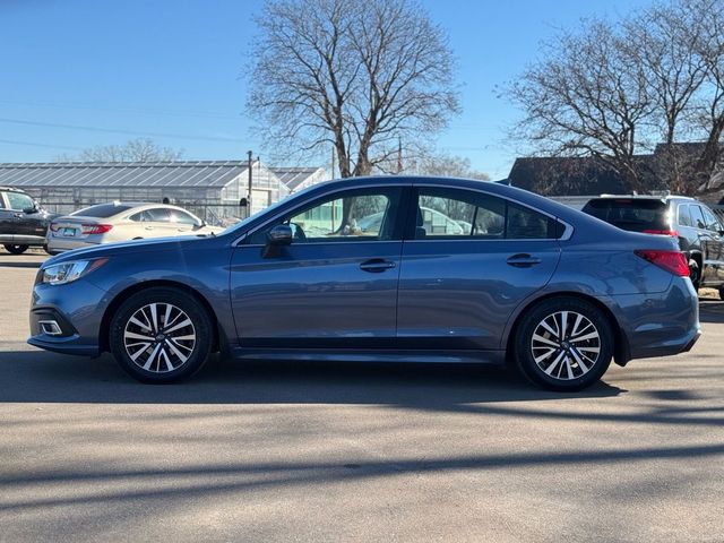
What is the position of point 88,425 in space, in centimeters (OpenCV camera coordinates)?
(-177, 100, 494)

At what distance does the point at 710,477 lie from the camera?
165 inches

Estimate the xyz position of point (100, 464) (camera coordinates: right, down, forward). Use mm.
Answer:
(-1453, 1070, 4230)

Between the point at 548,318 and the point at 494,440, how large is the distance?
1473 millimetres

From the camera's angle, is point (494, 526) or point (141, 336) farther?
point (141, 336)

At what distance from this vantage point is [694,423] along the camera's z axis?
17.3 ft

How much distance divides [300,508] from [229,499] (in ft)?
1.22

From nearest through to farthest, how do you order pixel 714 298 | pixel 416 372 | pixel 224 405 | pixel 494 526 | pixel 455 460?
pixel 494 526 < pixel 455 460 < pixel 224 405 < pixel 416 372 < pixel 714 298

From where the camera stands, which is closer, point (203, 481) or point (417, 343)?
point (203, 481)

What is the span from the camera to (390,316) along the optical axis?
5.88 m

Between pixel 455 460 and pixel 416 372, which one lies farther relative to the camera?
pixel 416 372

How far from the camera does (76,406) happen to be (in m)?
5.41

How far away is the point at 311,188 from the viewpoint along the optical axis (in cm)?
626

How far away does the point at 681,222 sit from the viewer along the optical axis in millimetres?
12430

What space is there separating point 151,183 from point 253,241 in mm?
46417

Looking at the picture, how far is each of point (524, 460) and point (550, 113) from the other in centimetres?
2384

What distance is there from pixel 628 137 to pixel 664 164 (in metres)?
1.53

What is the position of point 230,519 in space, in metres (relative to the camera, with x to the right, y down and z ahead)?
(-0.61, 1.15, 3.54)

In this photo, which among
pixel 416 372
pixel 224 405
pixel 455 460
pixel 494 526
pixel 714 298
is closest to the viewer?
pixel 494 526

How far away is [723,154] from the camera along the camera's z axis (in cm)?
2491

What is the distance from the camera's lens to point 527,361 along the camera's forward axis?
5949 mm

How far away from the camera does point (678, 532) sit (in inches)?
137

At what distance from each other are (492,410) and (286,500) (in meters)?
2.18
